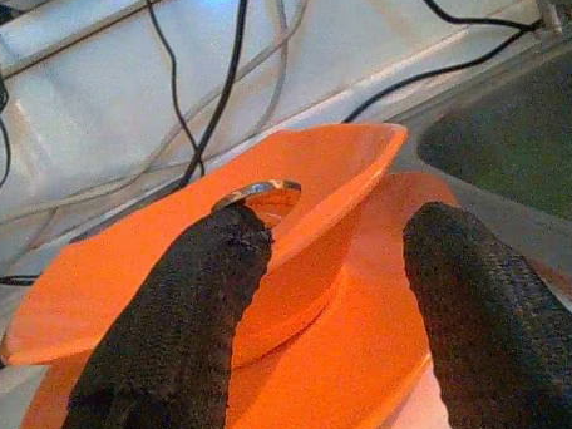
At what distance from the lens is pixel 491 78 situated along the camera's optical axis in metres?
0.460

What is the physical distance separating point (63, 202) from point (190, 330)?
0.481m

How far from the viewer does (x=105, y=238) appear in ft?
0.968

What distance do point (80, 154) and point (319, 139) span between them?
0.319 m

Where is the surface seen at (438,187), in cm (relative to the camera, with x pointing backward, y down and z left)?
(-24.6, -1.3, -7.4)

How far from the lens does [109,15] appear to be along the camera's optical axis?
0.468m

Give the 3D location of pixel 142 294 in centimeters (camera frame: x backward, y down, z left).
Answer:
(-7.6, 1.2, 2.2)

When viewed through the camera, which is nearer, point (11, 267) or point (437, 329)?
point (437, 329)

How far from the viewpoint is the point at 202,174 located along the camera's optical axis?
49.8 cm

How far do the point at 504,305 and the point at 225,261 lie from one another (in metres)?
0.044

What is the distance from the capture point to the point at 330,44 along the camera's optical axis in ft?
1.681

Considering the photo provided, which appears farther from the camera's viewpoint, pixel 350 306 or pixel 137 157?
pixel 137 157

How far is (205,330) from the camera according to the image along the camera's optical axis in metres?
0.071

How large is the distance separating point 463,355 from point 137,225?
25.3 cm

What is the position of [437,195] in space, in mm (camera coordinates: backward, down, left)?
(-240, -9, -72)

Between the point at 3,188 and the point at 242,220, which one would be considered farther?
the point at 3,188

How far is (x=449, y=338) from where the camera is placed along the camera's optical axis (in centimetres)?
8.4

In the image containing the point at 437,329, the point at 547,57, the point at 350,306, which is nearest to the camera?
the point at 437,329

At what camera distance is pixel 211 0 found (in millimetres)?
482

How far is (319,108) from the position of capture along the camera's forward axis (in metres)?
0.523

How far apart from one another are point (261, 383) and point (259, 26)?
377 mm

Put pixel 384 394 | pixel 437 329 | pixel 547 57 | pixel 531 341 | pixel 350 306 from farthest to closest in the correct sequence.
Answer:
pixel 547 57
pixel 350 306
pixel 384 394
pixel 437 329
pixel 531 341

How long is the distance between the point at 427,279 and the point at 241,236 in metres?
0.035
